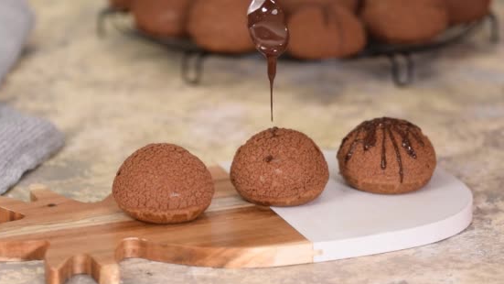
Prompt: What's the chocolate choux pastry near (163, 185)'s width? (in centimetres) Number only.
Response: 6.4

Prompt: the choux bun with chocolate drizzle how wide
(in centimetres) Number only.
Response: 6.6

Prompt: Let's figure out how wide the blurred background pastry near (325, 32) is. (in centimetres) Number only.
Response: 6.2

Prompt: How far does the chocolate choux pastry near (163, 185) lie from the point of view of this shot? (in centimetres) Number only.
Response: 90.3

